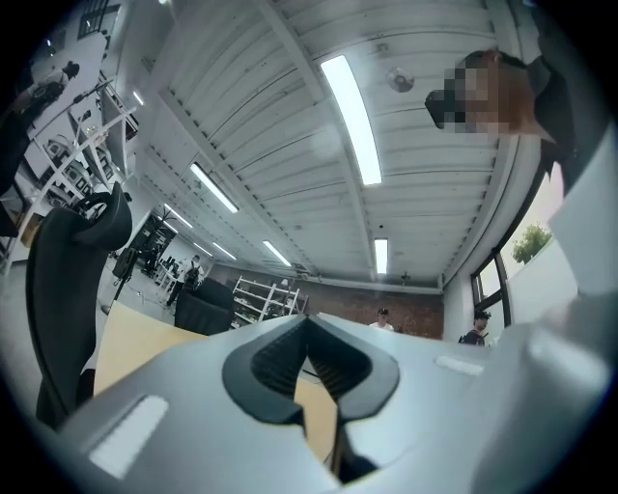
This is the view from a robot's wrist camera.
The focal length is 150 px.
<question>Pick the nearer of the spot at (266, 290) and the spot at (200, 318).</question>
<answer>the spot at (200, 318)</answer>
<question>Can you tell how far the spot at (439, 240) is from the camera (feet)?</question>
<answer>approx. 4.7 feet</answer>
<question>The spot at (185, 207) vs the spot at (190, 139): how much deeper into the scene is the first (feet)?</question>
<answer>approx. 5.2 feet</answer>
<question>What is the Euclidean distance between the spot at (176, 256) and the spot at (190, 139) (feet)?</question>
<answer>approx. 10.6 feet</answer>
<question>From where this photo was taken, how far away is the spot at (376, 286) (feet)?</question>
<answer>approx. 8.2 feet</answer>
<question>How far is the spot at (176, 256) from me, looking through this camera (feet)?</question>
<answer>approx. 10.1 feet</answer>
